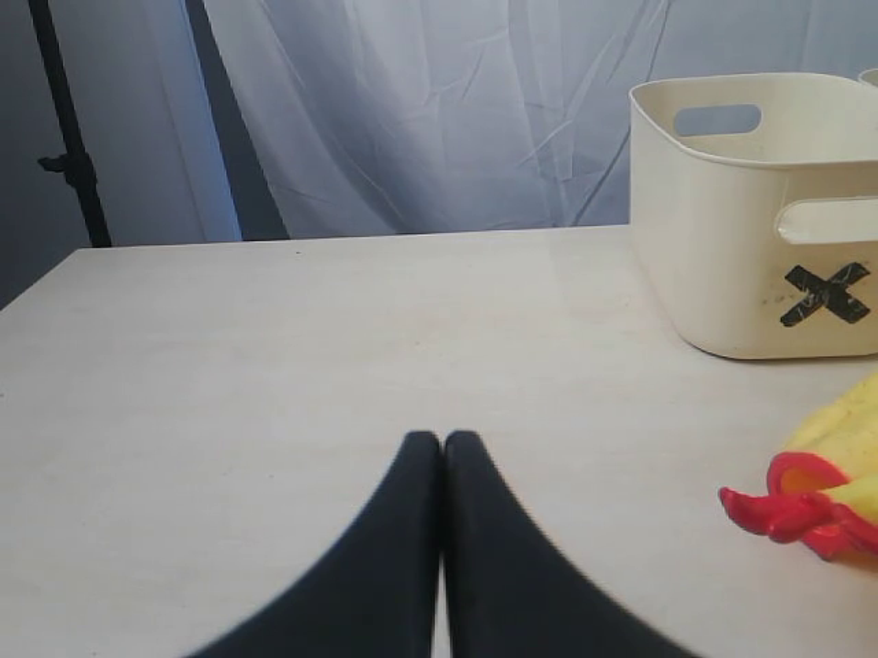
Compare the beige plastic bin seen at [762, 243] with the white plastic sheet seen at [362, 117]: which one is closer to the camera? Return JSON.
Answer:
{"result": "beige plastic bin"}
